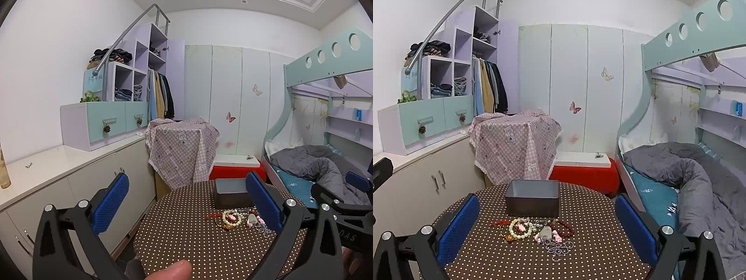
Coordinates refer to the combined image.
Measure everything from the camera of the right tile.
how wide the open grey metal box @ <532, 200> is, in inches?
My estimate is 6 inches.
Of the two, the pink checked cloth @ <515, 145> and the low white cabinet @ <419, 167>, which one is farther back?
That would be the pink checked cloth.
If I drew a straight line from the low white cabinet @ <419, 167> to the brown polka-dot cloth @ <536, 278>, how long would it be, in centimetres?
Close to 81 centimetres.
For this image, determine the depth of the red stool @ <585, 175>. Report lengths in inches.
Roughly 61 inches from the viewpoint.
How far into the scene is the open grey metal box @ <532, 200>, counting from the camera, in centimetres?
I'd say 41 centimetres.
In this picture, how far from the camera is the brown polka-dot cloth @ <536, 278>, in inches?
That's 10 inches.
